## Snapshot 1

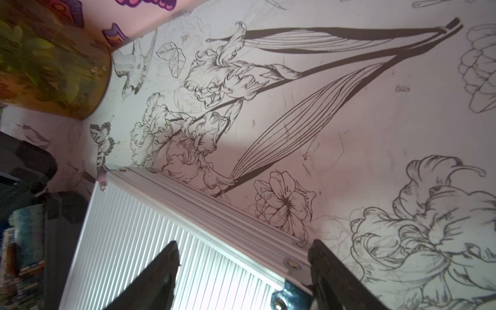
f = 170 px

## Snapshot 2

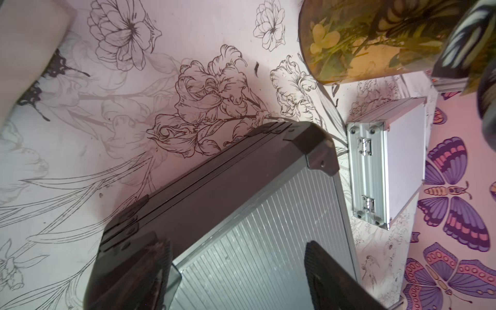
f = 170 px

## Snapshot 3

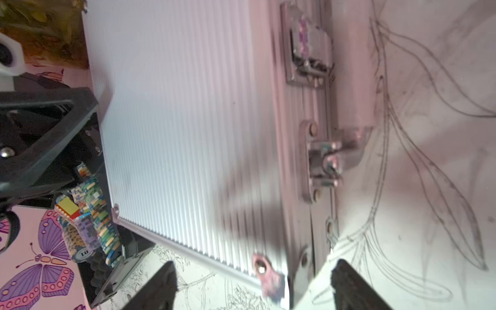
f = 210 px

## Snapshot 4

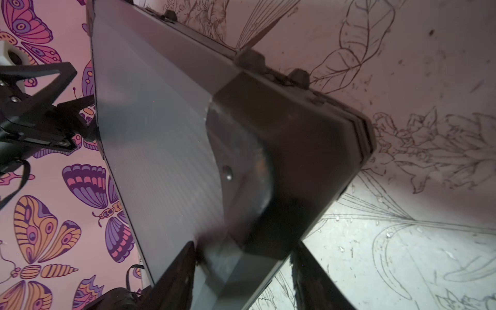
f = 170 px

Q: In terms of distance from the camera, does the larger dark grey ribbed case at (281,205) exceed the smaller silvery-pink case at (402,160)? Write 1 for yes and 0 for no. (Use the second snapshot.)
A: 0
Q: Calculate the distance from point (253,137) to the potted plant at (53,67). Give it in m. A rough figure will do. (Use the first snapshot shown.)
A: I'd say 0.32 metres.
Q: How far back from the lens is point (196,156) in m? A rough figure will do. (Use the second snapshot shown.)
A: Depth: 0.20 metres.
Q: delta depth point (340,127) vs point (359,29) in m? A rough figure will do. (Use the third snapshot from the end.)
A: It's 0.13 metres deeper.
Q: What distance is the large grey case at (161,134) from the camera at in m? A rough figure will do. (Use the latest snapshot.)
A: The camera is 0.11 metres from the large grey case at (161,134).
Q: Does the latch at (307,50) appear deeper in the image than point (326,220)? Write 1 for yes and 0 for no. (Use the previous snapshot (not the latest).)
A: 0
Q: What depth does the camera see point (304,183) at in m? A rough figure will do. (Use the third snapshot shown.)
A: Around 0.09 metres.
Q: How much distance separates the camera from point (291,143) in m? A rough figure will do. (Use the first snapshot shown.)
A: Its depth is about 0.16 metres.
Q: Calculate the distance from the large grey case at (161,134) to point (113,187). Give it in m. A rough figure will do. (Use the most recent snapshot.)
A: They're about 0.59 metres apart.
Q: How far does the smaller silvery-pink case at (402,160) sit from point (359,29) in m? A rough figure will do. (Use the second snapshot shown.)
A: I get 0.28 metres.
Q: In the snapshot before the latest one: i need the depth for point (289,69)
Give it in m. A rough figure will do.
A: Approximately 0.08 metres.
